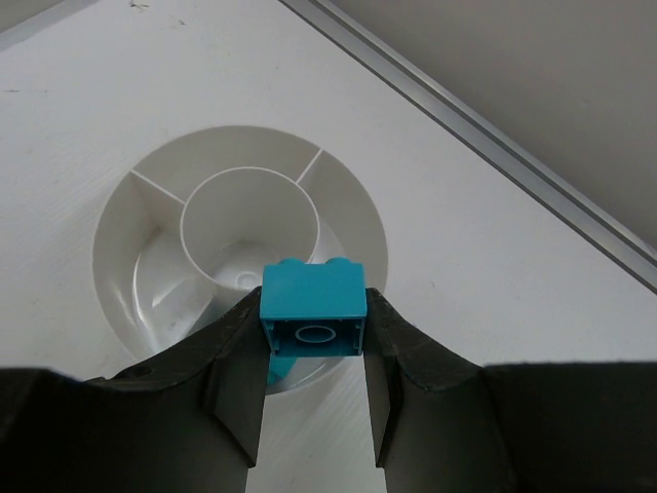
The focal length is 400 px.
Depth check: is the spot at (x=584, y=374) in front of the teal brick at (x=313, y=305) from the camera's point of view?
Answer:
Yes.
Need the closer of the round white dish at (x=154, y=200) and the spot at (x=60, y=242) to the camera.
Answer:
The round white dish at (x=154, y=200).
depth check: the spot at (x=31, y=157) vs the spot at (x=501, y=242), which is farther
Answer:
The spot at (x=501, y=242).
Which is at a greater distance from the camera, the spot at (x=312, y=302) or the spot at (x=282, y=166)?
Answer:
The spot at (x=282, y=166).
How far is the spot at (x=584, y=374) away from the teal brick at (x=313, y=305)?
Answer:
0.091 meters.
The spot at (x=423, y=194) — depth?
Answer:
0.353 meters.
Straight-line distance, the round white dish at (x=154, y=200) to the spot at (x=501, y=242)?
Answer:
0.280 meters.
